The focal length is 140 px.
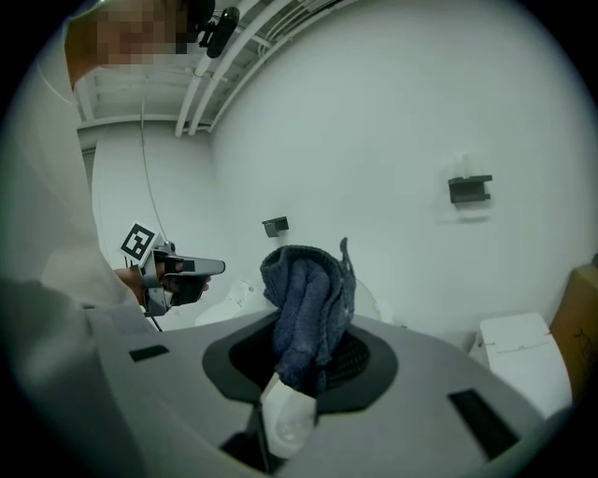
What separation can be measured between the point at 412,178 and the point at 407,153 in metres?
0.12

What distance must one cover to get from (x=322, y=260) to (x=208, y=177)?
2162 mm

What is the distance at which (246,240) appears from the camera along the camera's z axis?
144.2cm

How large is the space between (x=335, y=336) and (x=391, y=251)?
2.361ft

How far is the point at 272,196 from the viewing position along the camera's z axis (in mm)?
1060

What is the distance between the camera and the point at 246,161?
115.8 centimetres

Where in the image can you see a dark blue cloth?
(306, 289)

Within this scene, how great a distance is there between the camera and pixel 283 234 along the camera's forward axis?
108.9 centimetres

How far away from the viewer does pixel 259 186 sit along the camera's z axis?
3.683 ft

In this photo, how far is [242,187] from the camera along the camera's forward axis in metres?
1.27

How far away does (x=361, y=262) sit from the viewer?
763 mm

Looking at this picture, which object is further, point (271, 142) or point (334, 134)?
point (271, 142)

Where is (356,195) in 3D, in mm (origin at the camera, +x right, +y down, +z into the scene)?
(284, -232, 693)

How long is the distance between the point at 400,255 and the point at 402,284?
16.3cm

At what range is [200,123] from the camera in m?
1.32

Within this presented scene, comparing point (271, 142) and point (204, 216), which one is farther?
point (204, 216)

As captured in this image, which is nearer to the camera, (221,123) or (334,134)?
(334,134)

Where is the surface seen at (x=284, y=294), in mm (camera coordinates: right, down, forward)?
(-11, 36, 88)
